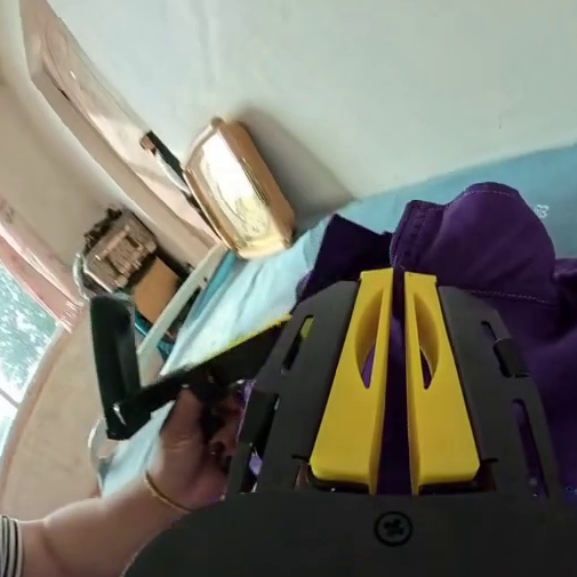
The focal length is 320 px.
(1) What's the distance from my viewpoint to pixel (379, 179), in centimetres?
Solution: 61cm
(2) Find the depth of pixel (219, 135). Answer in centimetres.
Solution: 73cm
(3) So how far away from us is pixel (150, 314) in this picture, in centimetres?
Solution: 263cm
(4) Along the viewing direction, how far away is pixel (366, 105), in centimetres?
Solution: 49cm
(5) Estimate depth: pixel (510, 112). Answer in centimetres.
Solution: 32cm
